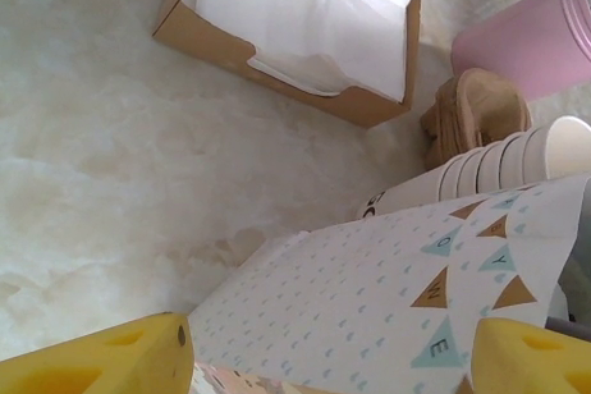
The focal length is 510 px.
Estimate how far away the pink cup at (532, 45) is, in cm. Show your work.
True size ~ 9.8 cm
Endpoints: (512, 6), (557, 91)
Apparent size = sqrt((557 - 512)**2 + (91 - 6)**2) = 96 px
Distance from the camera = focal length * true size / apparent size = 510 * 9.8 / 96 = 52.1 cm
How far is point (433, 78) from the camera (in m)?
0.538
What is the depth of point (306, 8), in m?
0.393
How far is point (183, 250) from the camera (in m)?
0.345
